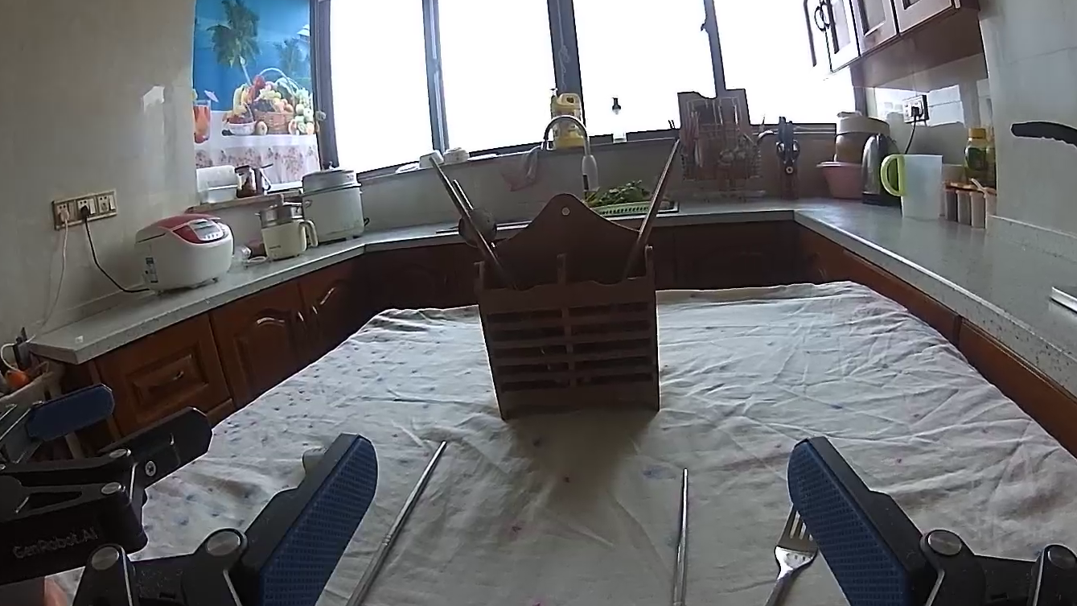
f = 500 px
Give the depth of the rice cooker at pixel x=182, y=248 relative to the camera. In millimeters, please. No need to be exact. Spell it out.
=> one thousand forty-six millimetres
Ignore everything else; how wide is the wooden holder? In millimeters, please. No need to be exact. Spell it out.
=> one hundred forty-three millimetres
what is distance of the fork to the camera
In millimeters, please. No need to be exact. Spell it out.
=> two hundred twenty-six millimetres
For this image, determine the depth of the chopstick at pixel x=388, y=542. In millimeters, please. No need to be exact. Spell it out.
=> two hundred sixty-four millimetres
